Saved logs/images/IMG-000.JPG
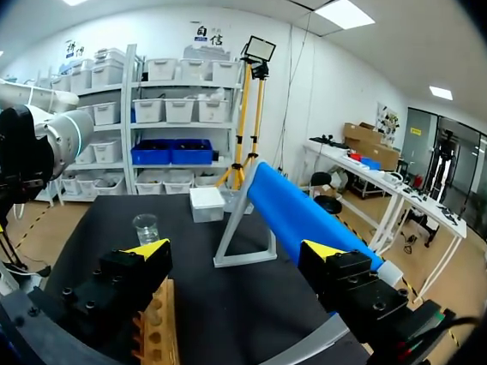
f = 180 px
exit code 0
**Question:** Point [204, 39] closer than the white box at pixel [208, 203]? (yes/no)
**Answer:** No.

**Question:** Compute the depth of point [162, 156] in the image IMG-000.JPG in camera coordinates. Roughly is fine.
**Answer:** About 163 centimeters.

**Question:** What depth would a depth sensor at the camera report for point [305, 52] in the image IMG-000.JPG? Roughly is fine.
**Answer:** About 215 centimeters.

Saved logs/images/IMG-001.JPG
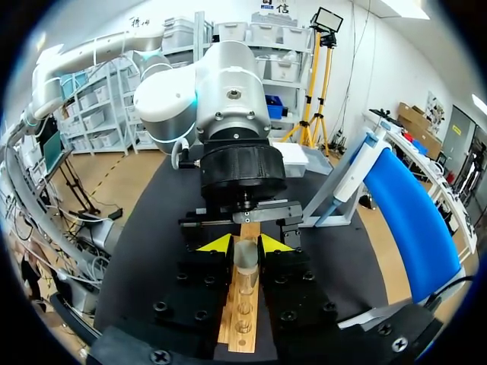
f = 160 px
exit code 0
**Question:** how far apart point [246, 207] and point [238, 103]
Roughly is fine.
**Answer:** About 11 centimeters.

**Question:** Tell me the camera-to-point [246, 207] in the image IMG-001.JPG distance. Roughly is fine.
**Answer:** About 12 centimeters.

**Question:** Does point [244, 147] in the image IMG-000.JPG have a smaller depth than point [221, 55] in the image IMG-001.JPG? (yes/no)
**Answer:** No.

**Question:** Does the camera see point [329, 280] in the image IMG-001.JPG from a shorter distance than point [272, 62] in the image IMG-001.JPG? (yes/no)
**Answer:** Yes.

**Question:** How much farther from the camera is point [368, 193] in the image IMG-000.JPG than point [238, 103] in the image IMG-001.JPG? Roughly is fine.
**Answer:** 249 centimeters.

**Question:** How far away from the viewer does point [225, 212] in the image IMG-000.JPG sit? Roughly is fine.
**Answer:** About 64 centimeters.

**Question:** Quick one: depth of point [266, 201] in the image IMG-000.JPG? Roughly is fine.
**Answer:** About 27 centimeters.

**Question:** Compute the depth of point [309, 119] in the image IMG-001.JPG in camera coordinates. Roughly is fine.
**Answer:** About 210 centimeters.

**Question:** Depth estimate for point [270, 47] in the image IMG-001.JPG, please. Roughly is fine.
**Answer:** About 145 centimeters.

